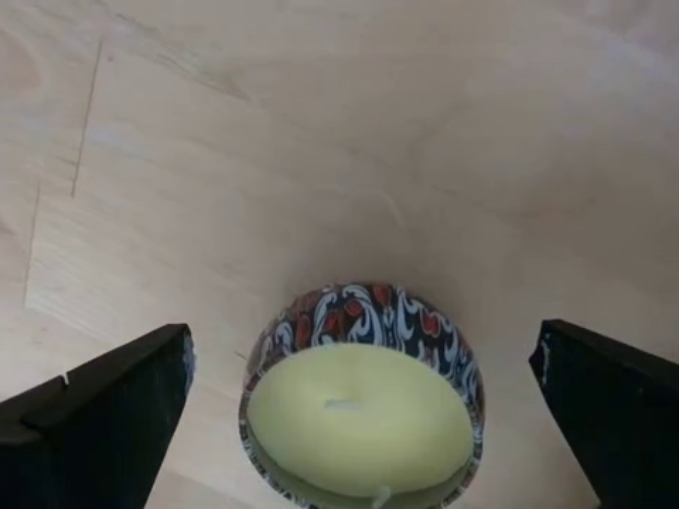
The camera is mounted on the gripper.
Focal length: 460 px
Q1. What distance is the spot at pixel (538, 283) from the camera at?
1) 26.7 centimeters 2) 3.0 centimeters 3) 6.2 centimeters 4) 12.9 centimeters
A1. 4

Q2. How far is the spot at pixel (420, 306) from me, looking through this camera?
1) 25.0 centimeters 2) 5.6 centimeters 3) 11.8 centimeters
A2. 3

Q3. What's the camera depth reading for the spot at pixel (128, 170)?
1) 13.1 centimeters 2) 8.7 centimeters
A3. 1

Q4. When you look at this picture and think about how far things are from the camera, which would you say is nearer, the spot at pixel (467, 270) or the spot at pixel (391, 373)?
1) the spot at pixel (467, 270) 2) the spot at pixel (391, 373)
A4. 2

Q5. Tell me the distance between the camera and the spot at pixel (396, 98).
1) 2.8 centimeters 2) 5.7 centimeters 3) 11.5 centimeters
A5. 3

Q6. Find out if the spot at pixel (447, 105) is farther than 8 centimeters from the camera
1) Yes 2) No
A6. 1

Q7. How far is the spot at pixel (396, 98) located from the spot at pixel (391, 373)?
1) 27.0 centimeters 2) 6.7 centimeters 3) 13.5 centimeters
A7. 2

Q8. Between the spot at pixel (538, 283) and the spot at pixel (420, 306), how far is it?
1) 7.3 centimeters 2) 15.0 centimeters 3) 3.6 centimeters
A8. 3

